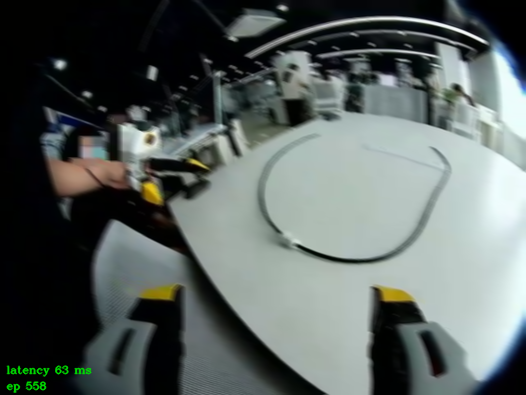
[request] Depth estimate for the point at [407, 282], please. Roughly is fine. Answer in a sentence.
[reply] I'd estimate 17 centimetres.
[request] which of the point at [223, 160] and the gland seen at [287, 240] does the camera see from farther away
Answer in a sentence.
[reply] That's the point at [223, 160].
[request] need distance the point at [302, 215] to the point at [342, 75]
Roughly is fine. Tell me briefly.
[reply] 390 centimetres or so.
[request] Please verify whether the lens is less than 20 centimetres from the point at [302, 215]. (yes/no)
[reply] No.
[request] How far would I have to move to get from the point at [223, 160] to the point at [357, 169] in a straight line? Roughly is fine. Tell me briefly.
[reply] roughly 181 centimetres
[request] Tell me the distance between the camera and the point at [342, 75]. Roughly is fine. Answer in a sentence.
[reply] That's 271 centimetres.
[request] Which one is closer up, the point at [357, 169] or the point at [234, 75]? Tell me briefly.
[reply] The point at [357, 169].
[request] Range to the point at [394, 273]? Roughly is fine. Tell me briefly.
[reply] Somewhere near 19 centimetres.
